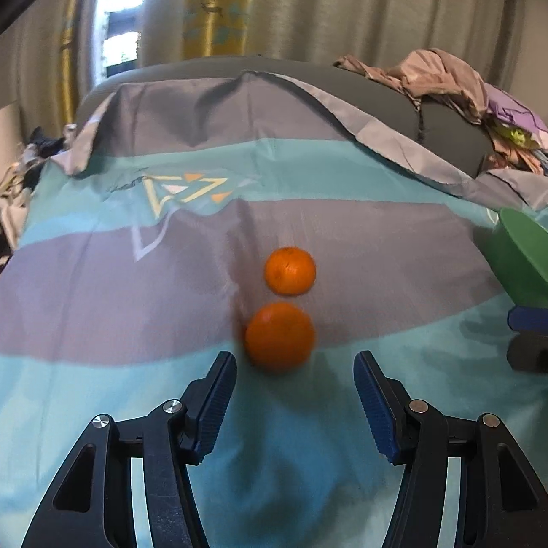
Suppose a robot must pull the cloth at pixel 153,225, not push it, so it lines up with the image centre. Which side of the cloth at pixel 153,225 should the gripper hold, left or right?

right

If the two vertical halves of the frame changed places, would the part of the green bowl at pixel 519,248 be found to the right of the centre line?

no

